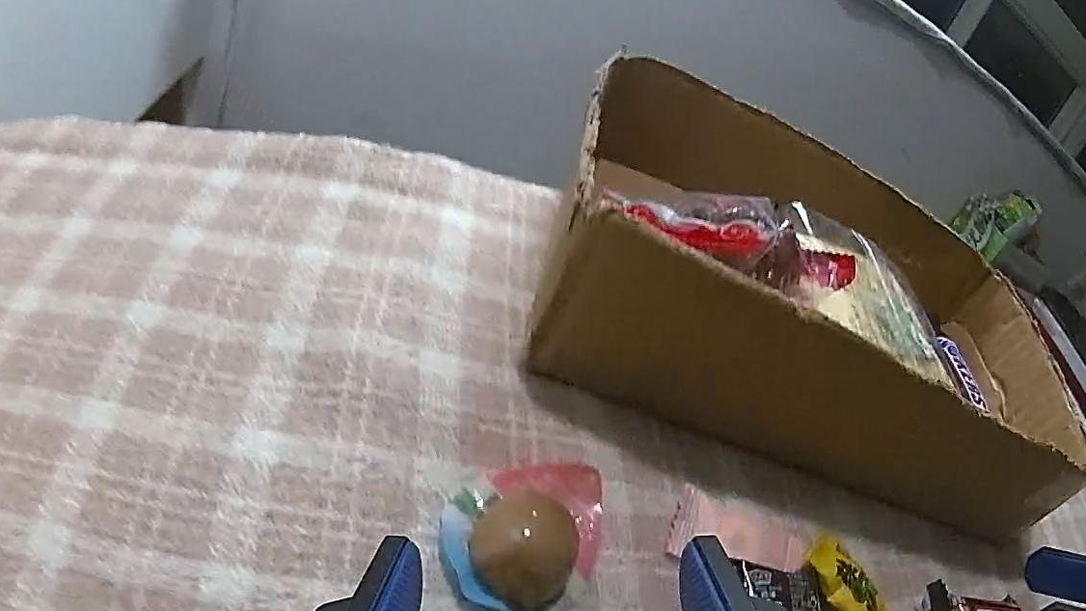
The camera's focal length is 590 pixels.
The brown round chocolate at pixel (522,536) width in inches? Roughly is fine.
1 inch.
depth from camera for the cardboard box at pixel (645,322)
Report lengths in inches. Roughly is fine.
6 inches.
Find the distance between the yellow packet at pixel (849,588) and the camera. Report lengths in inches. Roughly is fine.
6 inches.
Looking at this photo, what's the depth of the brown round chocolate at pixel (522,536) in inches? Roughly is fine.
5 inches.
